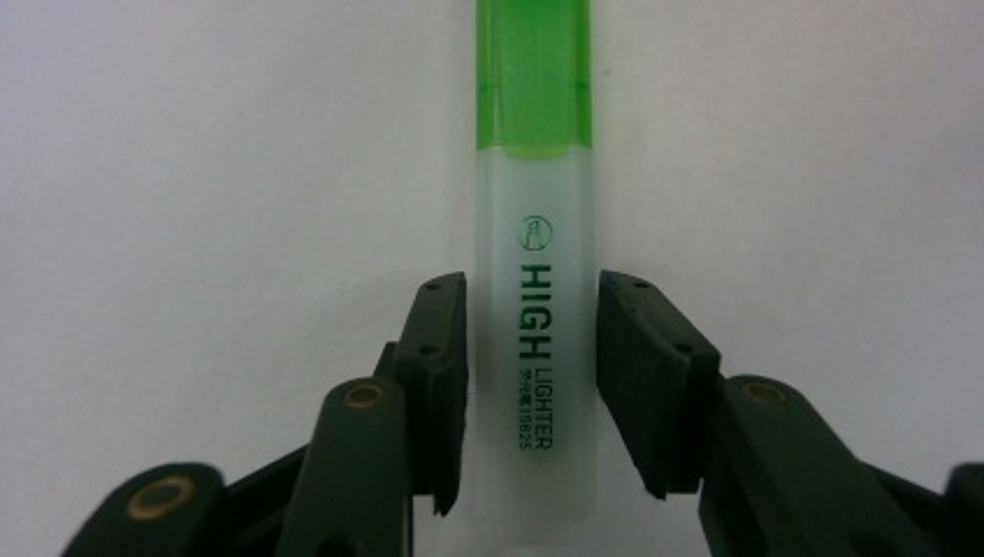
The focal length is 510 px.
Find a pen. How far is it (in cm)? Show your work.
Location: (534, 284)
Endpoints: (479, 266), (592, 266)
Size in the image = 592 - 479 = 113 px
True size ~ 2.3 cm
Depth = focal length * true size / size in the image = 510 * 2.3 / 113 = 10.4 cm
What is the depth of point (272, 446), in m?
0.117
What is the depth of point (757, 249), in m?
0.113
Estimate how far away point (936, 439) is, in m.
0.111
